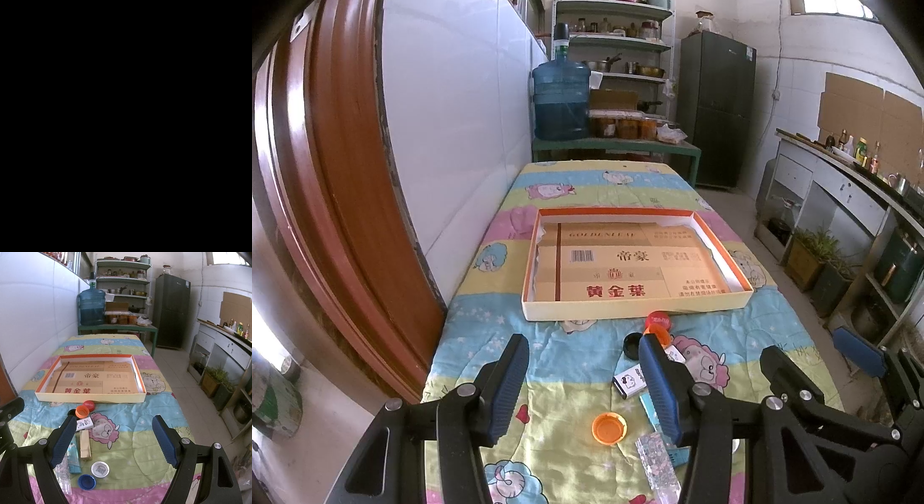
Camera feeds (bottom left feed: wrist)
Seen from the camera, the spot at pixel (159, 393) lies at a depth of 35 cm.
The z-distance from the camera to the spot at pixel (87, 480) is 14 cm.
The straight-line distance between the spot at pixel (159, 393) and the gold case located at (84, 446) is 26 cm.
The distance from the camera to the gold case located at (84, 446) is 18 cm.
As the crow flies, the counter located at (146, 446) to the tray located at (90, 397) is 17 cm.
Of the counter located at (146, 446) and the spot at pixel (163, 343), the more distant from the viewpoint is the spot at pixel (163, 343).
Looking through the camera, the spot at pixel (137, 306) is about 214 cm away.
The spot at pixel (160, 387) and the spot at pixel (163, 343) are 207 cm apart.
